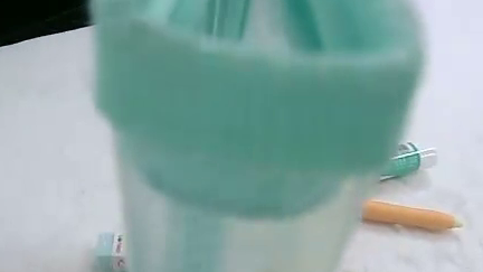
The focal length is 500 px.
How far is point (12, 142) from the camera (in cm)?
36.5
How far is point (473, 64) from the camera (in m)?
0.413
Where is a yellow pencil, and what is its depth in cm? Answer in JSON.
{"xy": [378, 212], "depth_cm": 29.8}
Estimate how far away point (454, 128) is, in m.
0.360
